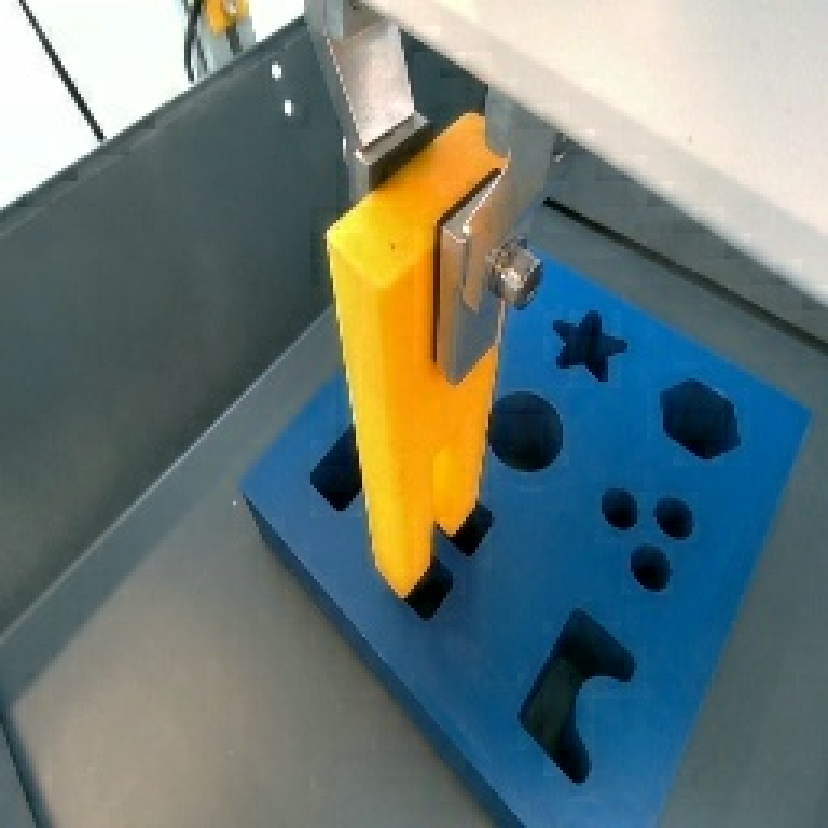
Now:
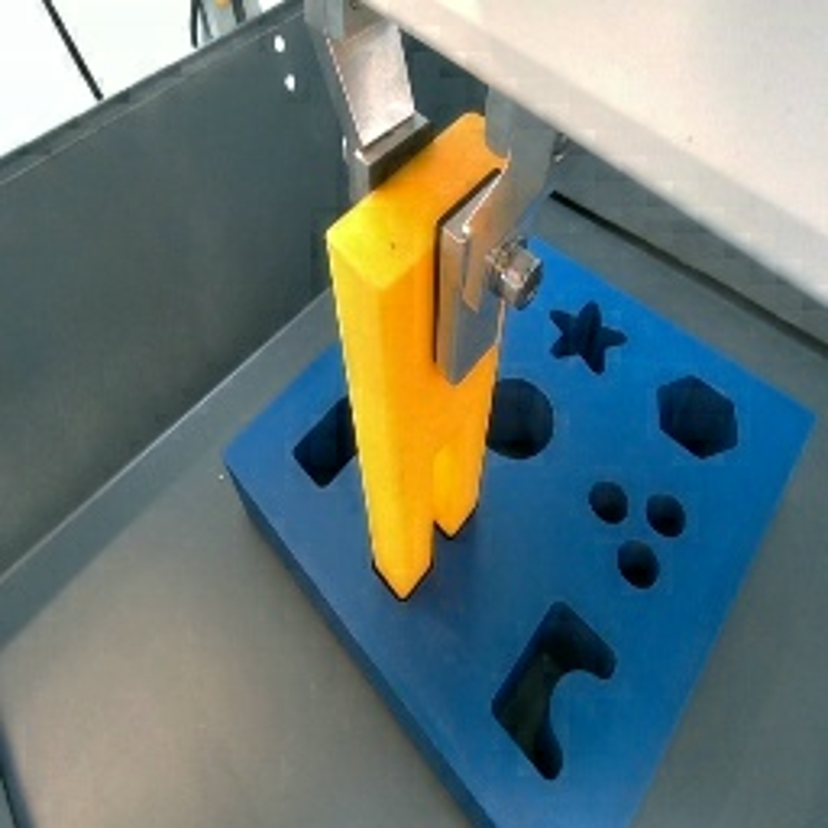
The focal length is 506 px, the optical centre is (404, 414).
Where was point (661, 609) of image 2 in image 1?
[675, 610]
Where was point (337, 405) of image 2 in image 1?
[350, 430]
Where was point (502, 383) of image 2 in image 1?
[508, 394]
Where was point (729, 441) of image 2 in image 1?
[730, 441]
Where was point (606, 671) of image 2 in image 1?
[625, 674]
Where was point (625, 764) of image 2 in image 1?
[649, 763]
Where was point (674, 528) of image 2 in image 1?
[683, 530]
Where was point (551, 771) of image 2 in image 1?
[579, 774]
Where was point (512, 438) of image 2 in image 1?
[520, 449]
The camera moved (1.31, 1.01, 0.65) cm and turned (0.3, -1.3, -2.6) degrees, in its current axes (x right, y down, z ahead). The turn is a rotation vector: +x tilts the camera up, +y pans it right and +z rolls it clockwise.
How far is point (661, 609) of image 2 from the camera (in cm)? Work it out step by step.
Match in image 1: (675, 610)
Lens distortion: small, but non-square pixels can throw off triangulation
Estimated depth ≈ 22.2 cm
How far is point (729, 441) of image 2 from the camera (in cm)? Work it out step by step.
Match in image 1: (730, 441)
Lens distortion: small
Corrected for the turn = (730, 441) rotated by (-0.3, 1.3, 2.6) degrees = (745, 459)
Shift in y = 459 − 441 = 18 px
Pixels from centre = 459 − 414 = 45 px
Depth = (focal length × move down − pixels from centre × move ahead) / shift = (506 × 1.01 − 45 × 0.65) / 18 = (511.06 − 29.25) / 18 = 481.81 / 18 = 26.8 cm
